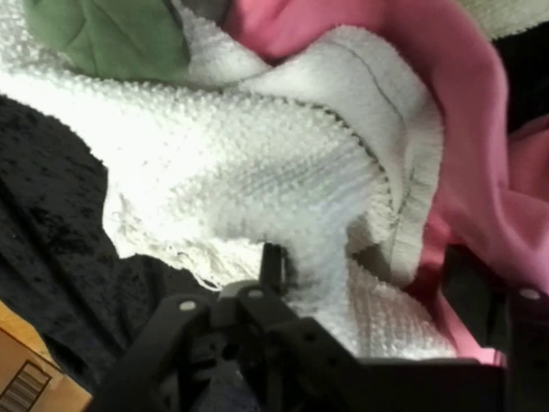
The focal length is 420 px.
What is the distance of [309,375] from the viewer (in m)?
0.083

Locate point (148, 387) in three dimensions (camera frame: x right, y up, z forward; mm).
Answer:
(-25, -37, 85)

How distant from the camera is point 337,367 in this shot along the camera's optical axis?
0.084m

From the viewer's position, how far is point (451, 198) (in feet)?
0.490

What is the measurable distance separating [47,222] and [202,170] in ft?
0.772

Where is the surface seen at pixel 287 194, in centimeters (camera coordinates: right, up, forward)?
(0.5, 0.4, 14.5)

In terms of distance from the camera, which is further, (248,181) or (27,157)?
(27,157)

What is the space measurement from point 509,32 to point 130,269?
0.985ft

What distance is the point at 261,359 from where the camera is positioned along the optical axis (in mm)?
104

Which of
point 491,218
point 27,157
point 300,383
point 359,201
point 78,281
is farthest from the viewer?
point 78,281

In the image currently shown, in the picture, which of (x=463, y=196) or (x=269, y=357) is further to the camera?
(x=463, y=196)

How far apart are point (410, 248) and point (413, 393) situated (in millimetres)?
88

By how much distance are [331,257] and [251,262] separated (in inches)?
1.55

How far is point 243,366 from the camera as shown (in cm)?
11.8

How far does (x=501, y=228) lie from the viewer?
0.128 m

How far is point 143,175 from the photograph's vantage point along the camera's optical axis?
0.159 meters

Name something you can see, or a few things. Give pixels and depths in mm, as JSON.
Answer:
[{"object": "fringed white towel", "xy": [286, 194], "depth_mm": 145}, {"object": "green leaf", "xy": [109, 39], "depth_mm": 144}]

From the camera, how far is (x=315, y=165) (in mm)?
148
